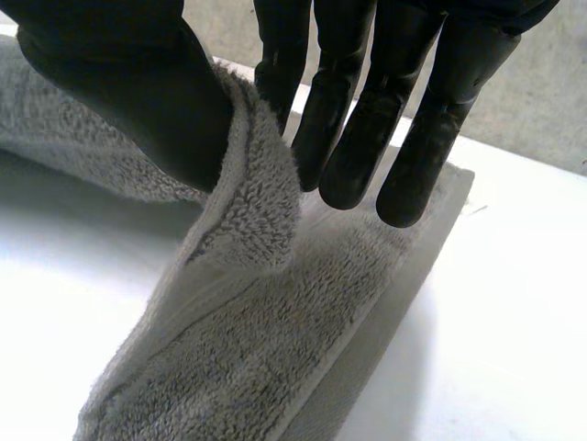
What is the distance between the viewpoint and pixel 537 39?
492mm

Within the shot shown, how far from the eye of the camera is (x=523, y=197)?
0.432 metres

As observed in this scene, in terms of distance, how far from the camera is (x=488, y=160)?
20.06 inches

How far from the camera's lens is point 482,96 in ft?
1.800

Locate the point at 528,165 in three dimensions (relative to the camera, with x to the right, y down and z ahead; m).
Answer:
(0.343, -0.074, 0.515)

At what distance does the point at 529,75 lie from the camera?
1.678 ft

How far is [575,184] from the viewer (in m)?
0.491

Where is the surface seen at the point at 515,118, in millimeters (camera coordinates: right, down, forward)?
(339, -149, 538)

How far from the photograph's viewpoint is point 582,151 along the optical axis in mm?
513

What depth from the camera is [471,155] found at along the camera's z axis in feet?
1.698

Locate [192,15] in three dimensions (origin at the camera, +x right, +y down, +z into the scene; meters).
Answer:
(-0.208, -0.429, 0.761)

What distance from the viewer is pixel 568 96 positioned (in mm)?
499
